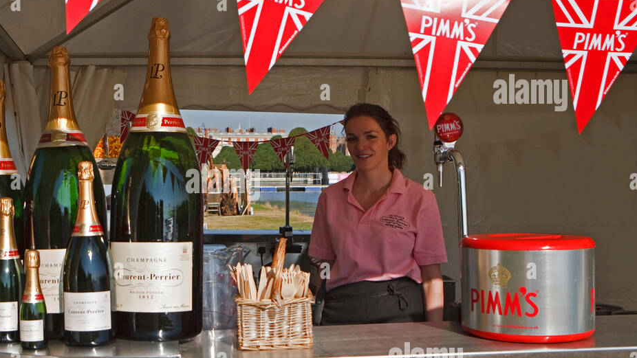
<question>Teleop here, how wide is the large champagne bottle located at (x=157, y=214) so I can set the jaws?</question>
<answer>around 0.7 feet</answer>
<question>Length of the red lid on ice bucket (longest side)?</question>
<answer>around 1.0 feet</answer>
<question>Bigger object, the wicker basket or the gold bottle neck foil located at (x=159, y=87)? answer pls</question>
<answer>the gold bottle neck foil</answer>
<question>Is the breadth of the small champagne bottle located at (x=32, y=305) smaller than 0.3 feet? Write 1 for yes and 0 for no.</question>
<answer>1</answer>
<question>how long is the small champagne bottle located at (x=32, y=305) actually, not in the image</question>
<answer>around 0.7 feet</answer>
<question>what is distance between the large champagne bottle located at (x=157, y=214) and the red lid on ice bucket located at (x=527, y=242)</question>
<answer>around 2.9 feet</answer>
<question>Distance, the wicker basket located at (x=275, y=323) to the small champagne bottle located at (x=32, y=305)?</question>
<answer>around 1.8 feet</answer>
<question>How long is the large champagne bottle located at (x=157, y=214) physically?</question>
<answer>around 2.4 feet</answer>
